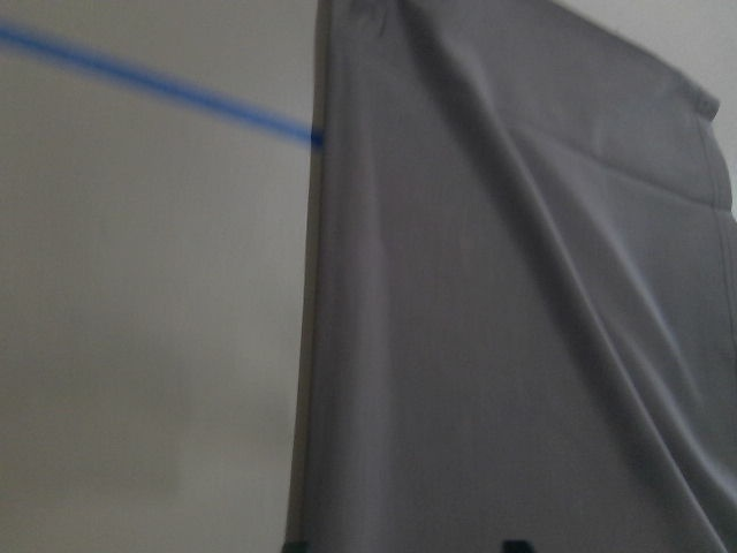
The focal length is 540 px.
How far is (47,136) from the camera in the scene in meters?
0.205

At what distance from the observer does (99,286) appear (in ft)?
0.653

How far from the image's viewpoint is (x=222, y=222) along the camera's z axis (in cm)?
22.7

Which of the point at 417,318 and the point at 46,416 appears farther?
the point at 417,318

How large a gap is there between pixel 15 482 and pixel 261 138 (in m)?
0.163

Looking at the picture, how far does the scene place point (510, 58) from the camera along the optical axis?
34.0 centimetres

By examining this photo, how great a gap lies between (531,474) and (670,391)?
0.124 m

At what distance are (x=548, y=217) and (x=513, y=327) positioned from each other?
7.7 cm

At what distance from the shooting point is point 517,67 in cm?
34.1

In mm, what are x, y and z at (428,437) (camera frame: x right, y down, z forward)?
(27, 72, 244)

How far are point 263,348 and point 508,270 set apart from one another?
0.143m

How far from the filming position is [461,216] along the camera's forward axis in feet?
0.938

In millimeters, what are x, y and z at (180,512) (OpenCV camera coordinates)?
(-68, 83, 192)

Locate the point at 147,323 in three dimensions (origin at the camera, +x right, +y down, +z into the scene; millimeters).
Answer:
(-84, 16, 203)

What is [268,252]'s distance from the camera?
23.3 centimetres

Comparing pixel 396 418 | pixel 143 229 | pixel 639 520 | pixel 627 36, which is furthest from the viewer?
pixel 627 36

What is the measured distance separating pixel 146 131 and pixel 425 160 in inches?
5.39

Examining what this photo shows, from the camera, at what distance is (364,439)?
0.228 metres

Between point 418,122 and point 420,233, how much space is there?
6.3 centimetres

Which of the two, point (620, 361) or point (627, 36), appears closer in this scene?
point (620, 361)

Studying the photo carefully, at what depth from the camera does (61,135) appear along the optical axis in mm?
207

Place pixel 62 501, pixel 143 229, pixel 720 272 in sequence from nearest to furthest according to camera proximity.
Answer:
pixel 62 501 → pixel 143 229 → pixel 720 272

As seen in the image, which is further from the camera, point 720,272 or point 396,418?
point 720,272
